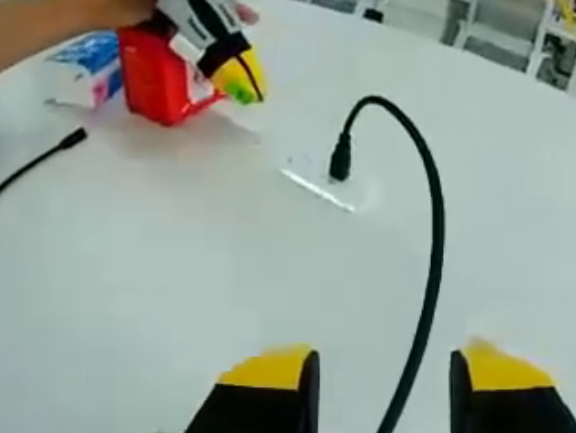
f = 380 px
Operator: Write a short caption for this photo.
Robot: Gripper's view of a white tabletop workspace
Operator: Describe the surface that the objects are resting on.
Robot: The objects are on a smooth white tabletop with a curved far edge.
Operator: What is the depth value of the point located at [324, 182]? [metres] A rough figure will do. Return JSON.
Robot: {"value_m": 0.33}
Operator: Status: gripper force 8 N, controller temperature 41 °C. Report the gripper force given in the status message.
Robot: 8 N
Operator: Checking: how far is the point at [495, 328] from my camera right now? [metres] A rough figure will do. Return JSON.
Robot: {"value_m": 0.22}
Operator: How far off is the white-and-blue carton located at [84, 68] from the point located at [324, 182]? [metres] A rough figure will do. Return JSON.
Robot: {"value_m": 0.31}
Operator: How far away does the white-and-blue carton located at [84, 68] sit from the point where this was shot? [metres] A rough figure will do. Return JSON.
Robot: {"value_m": 0.37}
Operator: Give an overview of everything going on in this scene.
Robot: Two black-and-yellow gripper fingers reach in from the bottom edge over a white table, with a black cable curving up between them. Near the top left, an arm extends over a red object and a blue-and-white package, next to a white, black and yellow device. Another black cable end lies at the left, and white frames or shelving are visible in the background.
